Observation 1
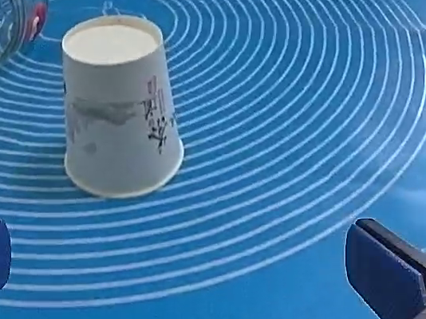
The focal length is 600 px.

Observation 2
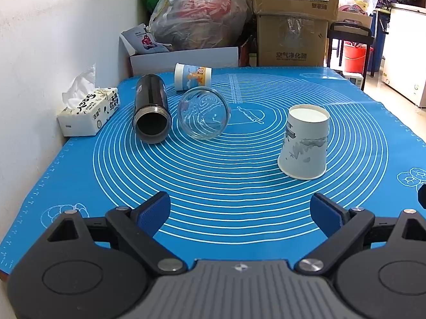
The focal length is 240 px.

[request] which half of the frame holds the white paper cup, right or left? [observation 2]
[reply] right
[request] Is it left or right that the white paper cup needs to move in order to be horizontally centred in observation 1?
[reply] right
